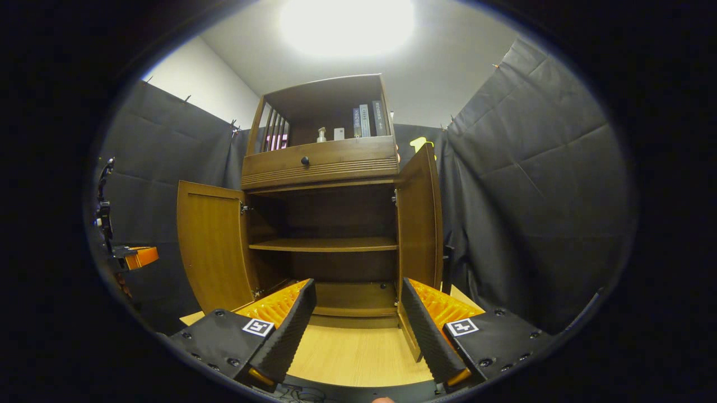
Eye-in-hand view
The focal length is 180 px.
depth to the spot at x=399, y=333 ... 19.4 inches
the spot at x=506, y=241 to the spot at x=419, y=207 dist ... 31.0 inches
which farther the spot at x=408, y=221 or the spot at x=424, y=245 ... the spot at x=408, y=221
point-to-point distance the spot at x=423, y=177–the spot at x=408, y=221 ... 6.3 inches
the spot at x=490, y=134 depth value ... 27.7 inches
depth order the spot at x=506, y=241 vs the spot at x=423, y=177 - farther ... the spot at x=506, y=241
